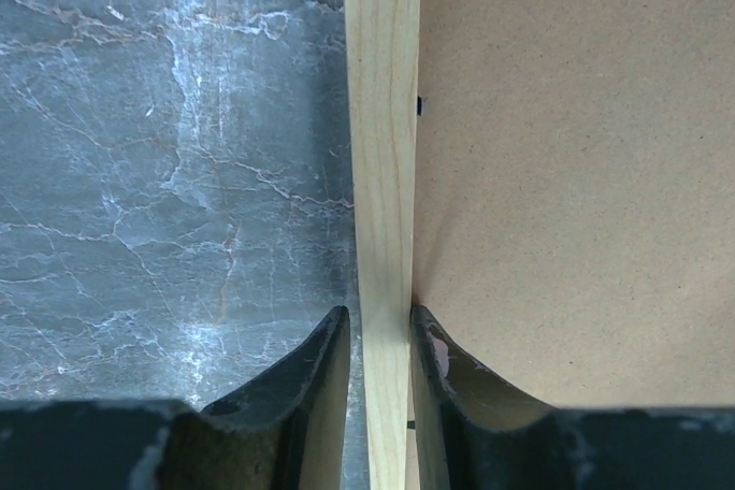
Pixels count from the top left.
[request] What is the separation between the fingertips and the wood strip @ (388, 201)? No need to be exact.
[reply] 4 centimeters, roughly.
